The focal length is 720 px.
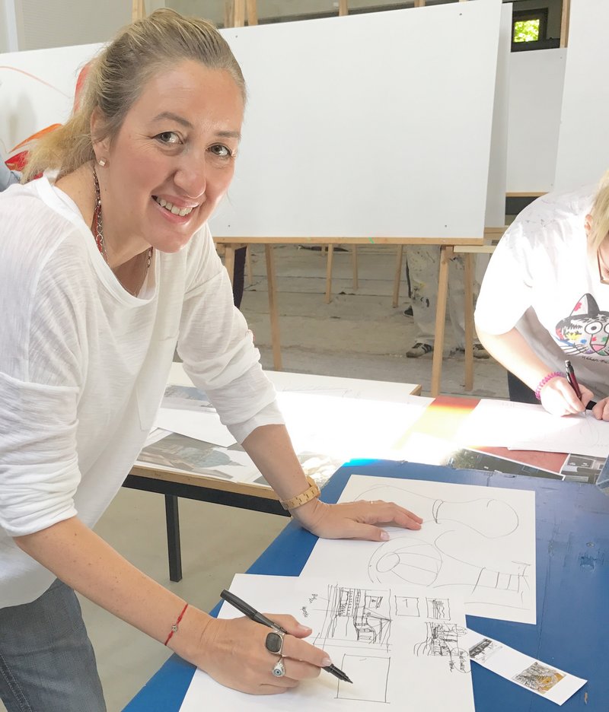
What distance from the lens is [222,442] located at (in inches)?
57.6

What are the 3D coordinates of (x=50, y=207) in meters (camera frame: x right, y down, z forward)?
(-0.28, -0.16, 0.78)

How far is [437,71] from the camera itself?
2.73m

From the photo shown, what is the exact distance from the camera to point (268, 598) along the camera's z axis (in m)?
0.86

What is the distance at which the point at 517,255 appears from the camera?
1.63m

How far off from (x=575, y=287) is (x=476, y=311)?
24cm

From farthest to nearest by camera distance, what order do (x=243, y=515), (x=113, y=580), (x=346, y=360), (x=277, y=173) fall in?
(x=346, y=360) > (x=277, y=173) > (x=243, y=515) > (x=113, y=580)

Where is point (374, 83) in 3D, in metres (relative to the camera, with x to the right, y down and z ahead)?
(0.28, -1.08, 2.84)

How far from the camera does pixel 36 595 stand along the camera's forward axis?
946 millimetres

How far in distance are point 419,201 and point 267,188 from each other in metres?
0.67

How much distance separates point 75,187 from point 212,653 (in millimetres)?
537

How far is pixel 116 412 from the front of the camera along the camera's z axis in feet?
3.07

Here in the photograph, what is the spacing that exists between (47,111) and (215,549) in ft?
8.01

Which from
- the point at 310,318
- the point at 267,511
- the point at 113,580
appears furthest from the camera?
the point at 310,318

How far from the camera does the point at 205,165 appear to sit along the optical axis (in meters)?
0.82

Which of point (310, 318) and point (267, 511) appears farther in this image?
point (310, 318)

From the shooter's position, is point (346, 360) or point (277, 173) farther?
point (346, 360)

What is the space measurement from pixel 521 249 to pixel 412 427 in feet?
1.66

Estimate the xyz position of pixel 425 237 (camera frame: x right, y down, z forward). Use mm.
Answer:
(490, -481, 2914)

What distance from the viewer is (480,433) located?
1.40 m

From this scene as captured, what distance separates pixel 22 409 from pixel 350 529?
48 centimetres

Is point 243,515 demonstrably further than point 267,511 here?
Yes

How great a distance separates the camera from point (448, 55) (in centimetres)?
270
